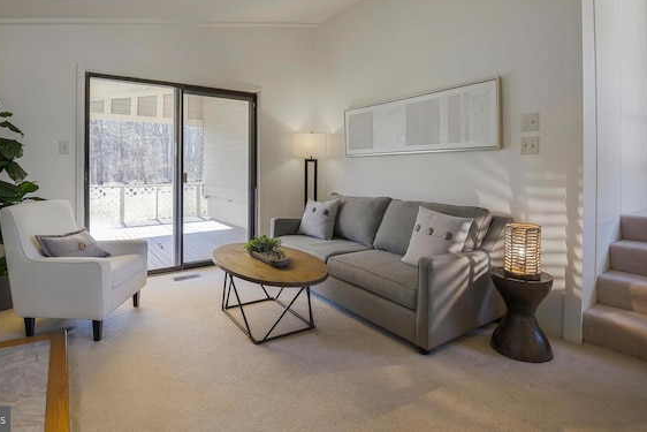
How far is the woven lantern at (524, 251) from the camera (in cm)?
217.8
